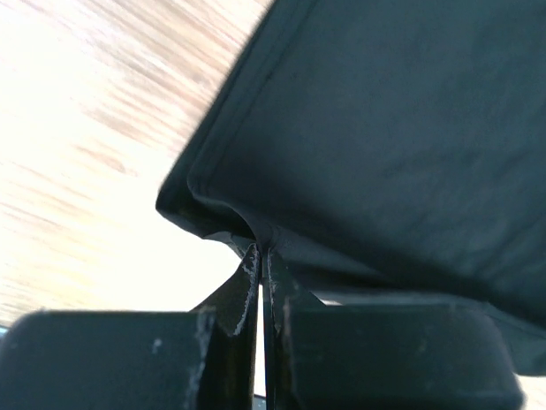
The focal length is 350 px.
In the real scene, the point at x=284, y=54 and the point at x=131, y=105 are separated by 8.9 cm, point to point.
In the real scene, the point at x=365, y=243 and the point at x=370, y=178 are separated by 5.4 cm, point to point.
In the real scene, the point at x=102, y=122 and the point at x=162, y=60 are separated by 4.8 cm, point to point.
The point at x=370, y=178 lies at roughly 23.6 cm from the camera.
